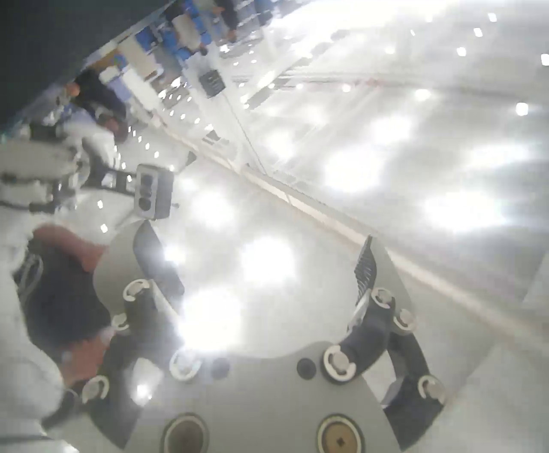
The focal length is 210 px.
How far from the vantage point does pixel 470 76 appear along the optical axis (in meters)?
3.834

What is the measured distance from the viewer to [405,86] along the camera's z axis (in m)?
4.700

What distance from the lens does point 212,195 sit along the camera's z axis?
6547 millimetres

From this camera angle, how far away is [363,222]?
13.976 ft

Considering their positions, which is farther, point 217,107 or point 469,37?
point 217,107

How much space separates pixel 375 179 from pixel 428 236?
4.936 feet

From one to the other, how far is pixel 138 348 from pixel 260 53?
8121 millimetres

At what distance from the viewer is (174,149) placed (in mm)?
6919

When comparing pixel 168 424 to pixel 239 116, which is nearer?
pixel 168 424

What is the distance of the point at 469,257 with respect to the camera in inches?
127.05

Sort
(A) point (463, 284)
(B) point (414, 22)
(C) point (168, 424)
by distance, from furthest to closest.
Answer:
(B) point (414, 22)
(A) point (463, 284)
(C) point (168, 424)

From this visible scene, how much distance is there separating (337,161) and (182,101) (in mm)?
5426

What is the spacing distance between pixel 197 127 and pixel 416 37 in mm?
6677

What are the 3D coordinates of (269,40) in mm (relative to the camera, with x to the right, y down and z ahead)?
(97, -5477, 5774)

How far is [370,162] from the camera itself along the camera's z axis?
4.459m

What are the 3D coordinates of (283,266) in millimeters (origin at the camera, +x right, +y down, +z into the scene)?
(387, 910, 4755)

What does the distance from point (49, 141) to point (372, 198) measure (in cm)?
477.1

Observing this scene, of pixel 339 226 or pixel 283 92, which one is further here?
pixel 283 92

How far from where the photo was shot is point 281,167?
6.018 meters

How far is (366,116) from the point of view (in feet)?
15.916

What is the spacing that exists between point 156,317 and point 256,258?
16.268 ft

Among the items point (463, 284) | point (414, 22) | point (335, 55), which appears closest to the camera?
point (463, 284)

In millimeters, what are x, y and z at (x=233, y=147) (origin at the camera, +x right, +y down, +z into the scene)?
(-1178, -2881, 7373)
